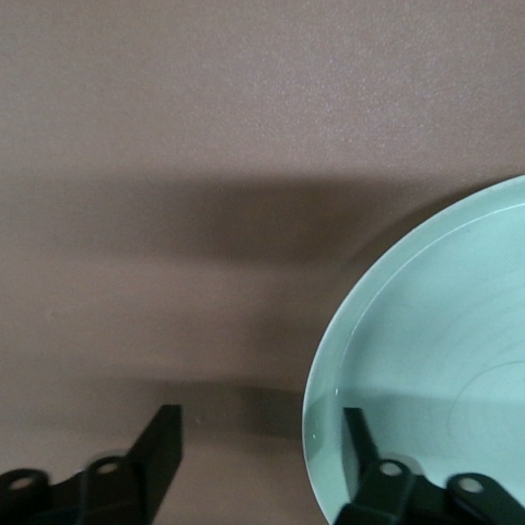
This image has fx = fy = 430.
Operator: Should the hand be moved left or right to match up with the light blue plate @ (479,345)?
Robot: right
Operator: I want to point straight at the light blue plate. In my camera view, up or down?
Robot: up
